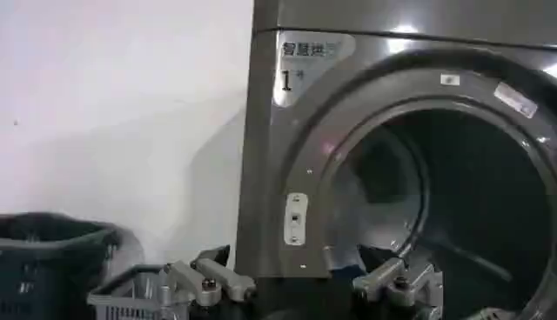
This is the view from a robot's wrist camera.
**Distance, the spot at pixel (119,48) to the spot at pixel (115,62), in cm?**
About 1.9 cm apart.

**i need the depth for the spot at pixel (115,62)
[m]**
Its depth is about 0.366 m.

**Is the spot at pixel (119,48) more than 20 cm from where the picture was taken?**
yes

